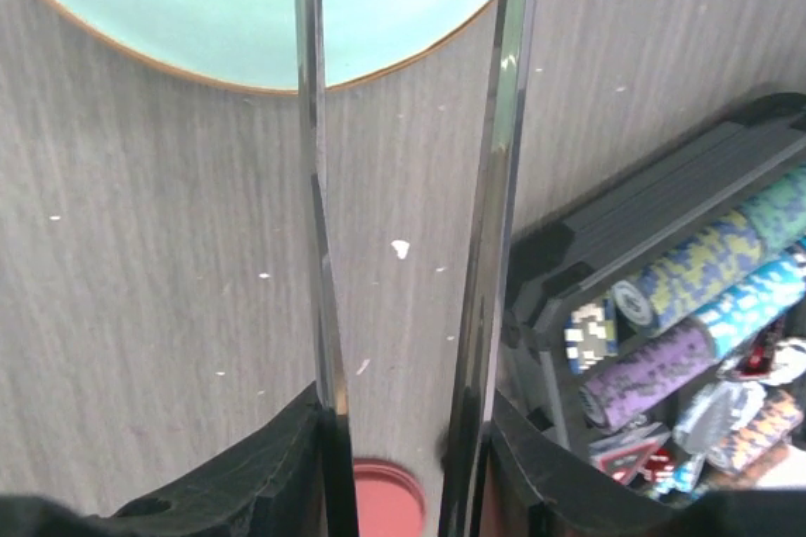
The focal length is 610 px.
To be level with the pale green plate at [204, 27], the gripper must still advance 0.10 metres.
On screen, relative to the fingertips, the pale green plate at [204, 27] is higher.
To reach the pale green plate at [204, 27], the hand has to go left.
